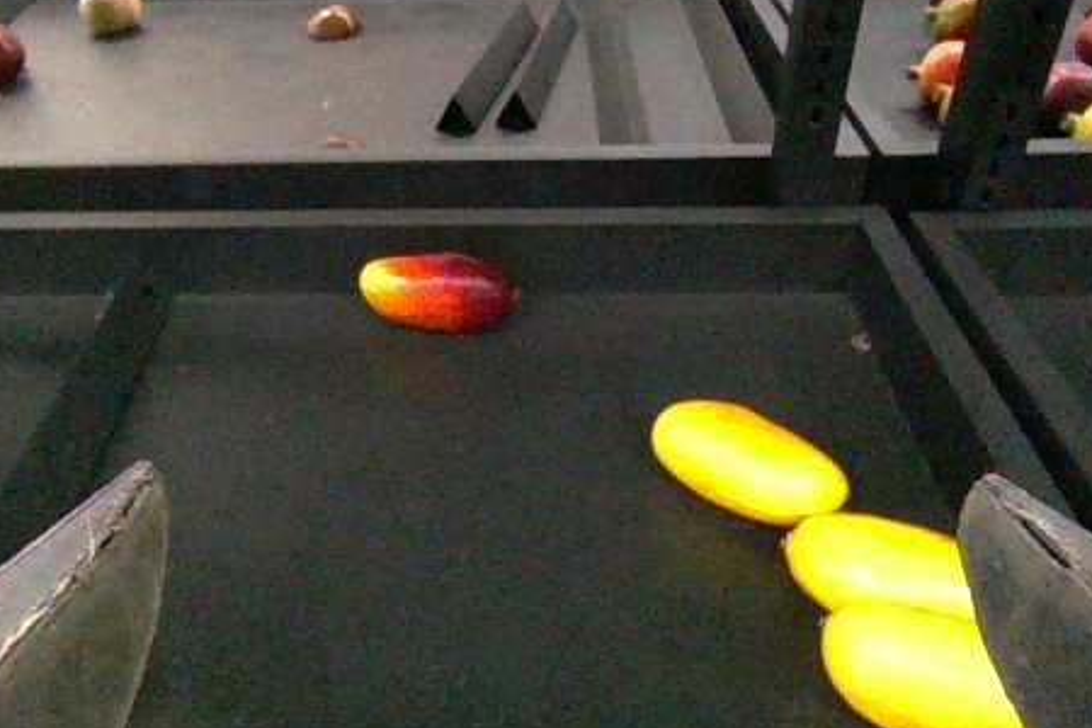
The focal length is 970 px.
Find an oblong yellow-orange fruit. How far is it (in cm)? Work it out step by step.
Pixel: (755, 469)
Endpoints: (657, 415), (830, 509)
Size in pixels = sqrt((830 - 657)**2 + (509 - 415)**2) = 197 px
Physical size ~ 12.2 cm
Depth = focal length * physical size / size in pixels = 970 * 12.2 / 197 = 60.1 cm
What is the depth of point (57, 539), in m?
0.083
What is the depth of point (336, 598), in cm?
58.8
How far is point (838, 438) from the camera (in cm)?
68.2
